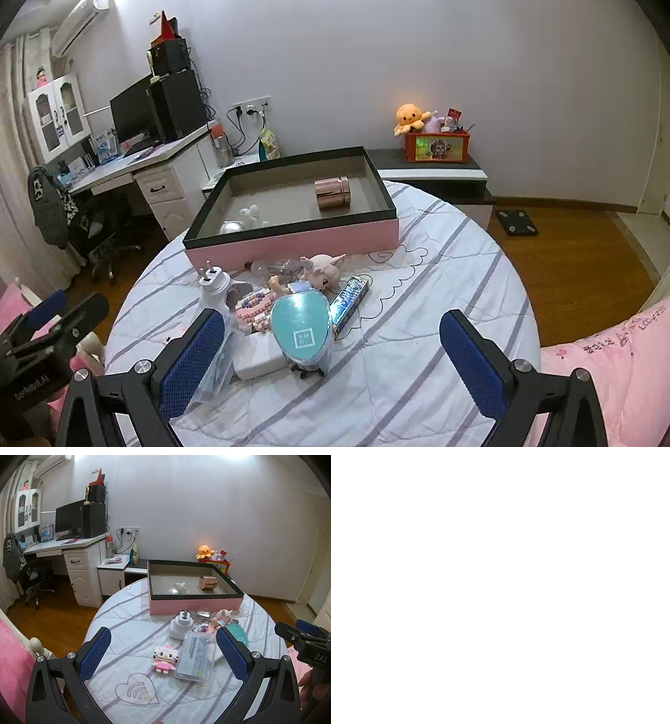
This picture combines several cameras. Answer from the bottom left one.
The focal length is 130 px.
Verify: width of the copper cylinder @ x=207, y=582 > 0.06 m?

Nope

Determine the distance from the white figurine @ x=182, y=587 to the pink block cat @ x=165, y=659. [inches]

7.6 in

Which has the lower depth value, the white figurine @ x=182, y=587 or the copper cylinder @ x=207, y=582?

The white figurine

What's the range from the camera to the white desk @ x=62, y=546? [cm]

86.6 cm

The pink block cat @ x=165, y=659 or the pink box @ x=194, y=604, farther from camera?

The pink box

